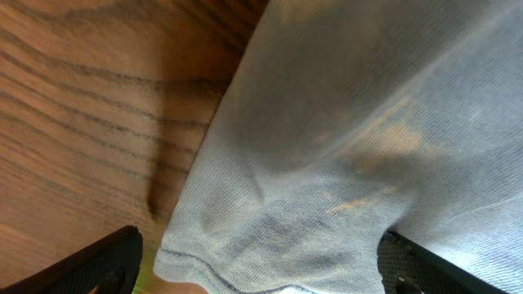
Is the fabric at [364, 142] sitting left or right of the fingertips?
The answer is right.

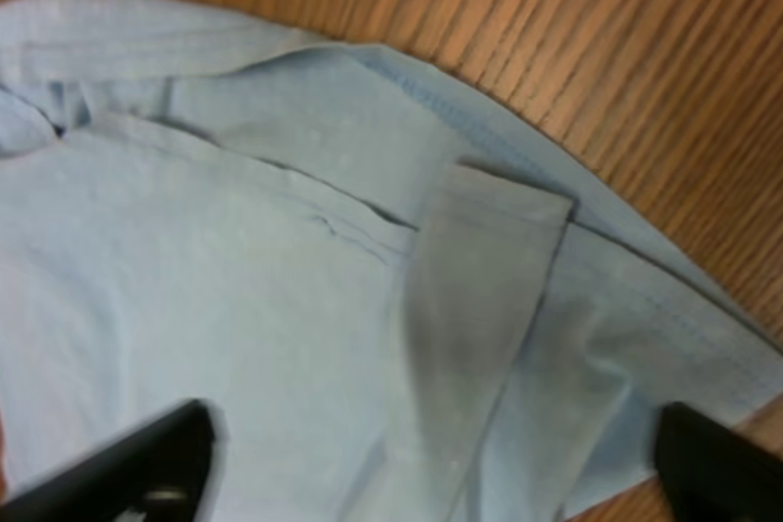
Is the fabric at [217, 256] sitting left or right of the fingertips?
The answer is left.

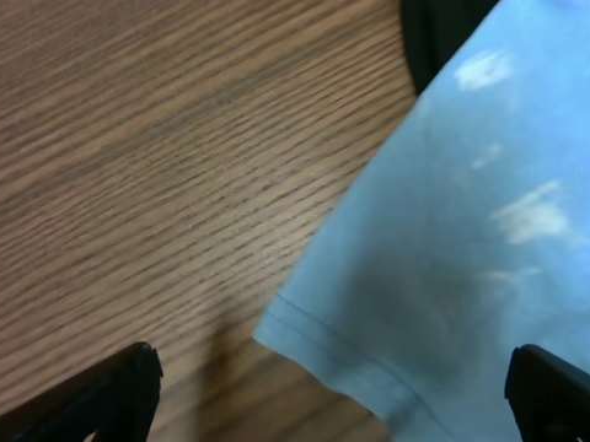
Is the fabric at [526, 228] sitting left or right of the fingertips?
The answer is right.

